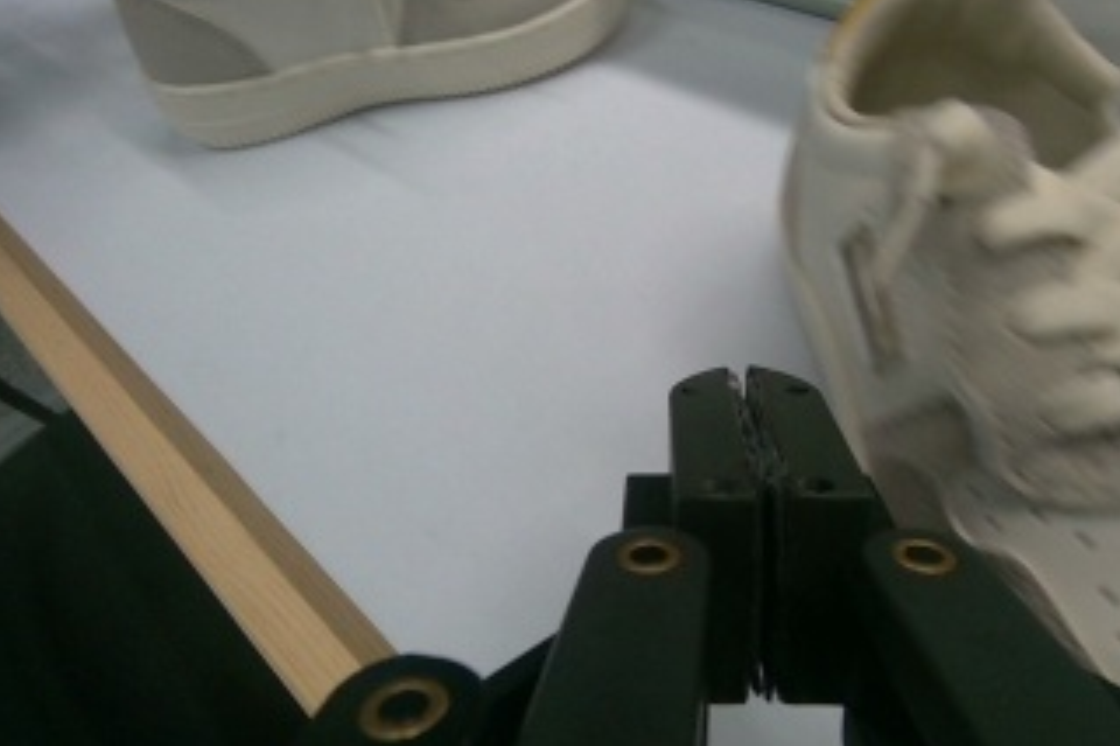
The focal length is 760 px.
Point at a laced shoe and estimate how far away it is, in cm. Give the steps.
Location: (274, 47)
Edges: (138, 57), (575, 57)
Size in pixels = 575 - 138 = 437 px
True size ~ 13.6 cm
Depth = focal length * true size / size in pixels = 760 * 13.6 / 437 = 23.7 cm
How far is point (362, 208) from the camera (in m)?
0.229
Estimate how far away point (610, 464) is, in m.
0.161
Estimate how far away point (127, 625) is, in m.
0.163
